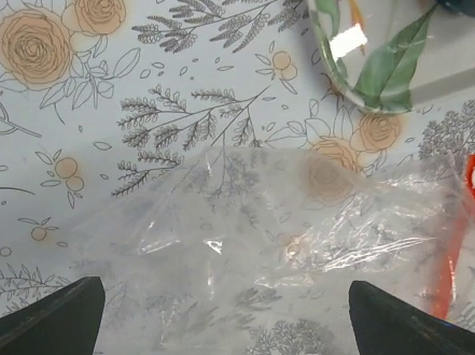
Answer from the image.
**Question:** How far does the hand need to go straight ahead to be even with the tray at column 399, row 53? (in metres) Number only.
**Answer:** 0.162

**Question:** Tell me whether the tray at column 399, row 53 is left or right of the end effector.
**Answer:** right

